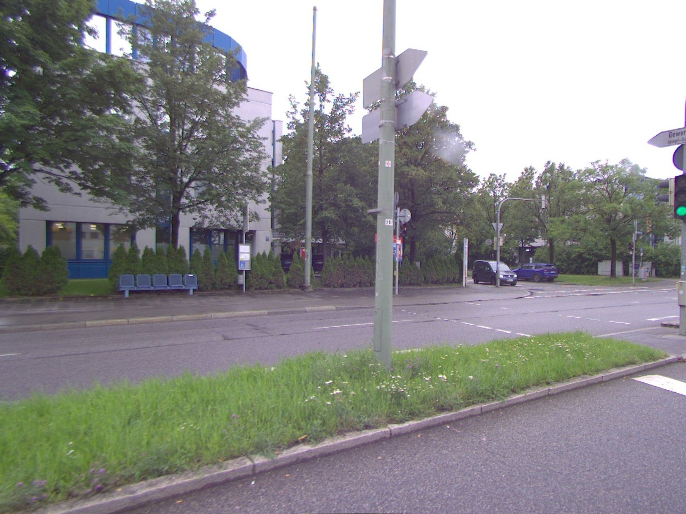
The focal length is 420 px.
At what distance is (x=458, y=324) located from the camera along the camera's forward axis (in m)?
9.94

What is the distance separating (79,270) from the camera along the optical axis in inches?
897

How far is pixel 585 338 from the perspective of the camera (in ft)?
21.7

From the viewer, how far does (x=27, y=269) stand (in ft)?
47.3

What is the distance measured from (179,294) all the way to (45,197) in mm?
11207

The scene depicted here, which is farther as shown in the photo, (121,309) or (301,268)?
(301,268)

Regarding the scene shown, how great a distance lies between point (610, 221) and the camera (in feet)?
114

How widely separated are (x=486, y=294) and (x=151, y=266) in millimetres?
14256

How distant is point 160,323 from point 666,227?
128 ft

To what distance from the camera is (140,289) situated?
16300 millimetres

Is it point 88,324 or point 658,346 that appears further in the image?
point 88,324

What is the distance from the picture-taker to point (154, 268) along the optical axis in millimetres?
16307

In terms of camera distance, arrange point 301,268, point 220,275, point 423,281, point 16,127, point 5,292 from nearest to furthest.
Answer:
point 16,127 → point 5,292 → point 220,275 → point 301,268 → point 423,281

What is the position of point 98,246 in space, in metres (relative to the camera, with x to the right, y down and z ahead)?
(-13.07, -0.51, 23.34)

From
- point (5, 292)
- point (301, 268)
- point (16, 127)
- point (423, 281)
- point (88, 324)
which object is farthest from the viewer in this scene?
point (423, 281)

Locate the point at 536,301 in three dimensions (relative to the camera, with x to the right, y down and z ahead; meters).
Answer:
(7.67, 1.69, 16.35)

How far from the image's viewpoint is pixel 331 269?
2001 centimetres

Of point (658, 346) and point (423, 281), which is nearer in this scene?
point (658, 346)

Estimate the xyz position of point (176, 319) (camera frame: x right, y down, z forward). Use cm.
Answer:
(-445, 161, 1158)

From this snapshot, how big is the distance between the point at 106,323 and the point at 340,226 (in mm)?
12119

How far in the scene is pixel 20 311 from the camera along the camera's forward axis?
1198cm

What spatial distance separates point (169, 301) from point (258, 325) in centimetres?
553

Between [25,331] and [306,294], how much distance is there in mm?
9225
